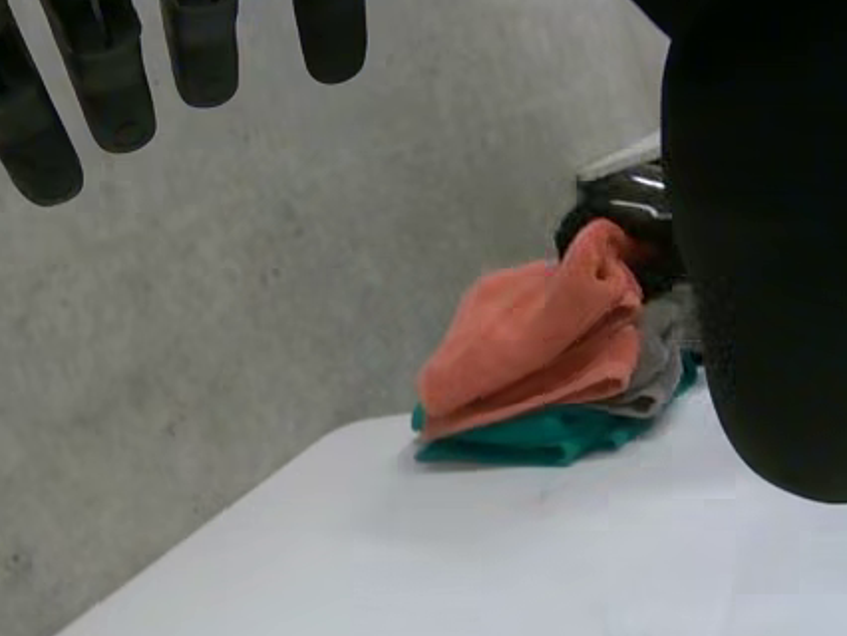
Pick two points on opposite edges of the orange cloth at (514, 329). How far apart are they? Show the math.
Real size ≈ 16.8 cm
Edges: (437, 348), (640, 299)
Size in pixels = √((640 − 437)² + (348 − 299)²) = 209 px
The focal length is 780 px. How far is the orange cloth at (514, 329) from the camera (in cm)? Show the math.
Depth = focal length × real size / size in pixels = 780 × 16.8 / 209 = 62.7 cm
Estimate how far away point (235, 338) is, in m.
0.893
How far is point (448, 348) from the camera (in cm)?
65.0
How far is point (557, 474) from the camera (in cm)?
60.6
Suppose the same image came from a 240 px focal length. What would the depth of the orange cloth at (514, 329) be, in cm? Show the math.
Depth = focal length × real size / size in pixels = 240 × 16.8 / 209 = 19.3 cm
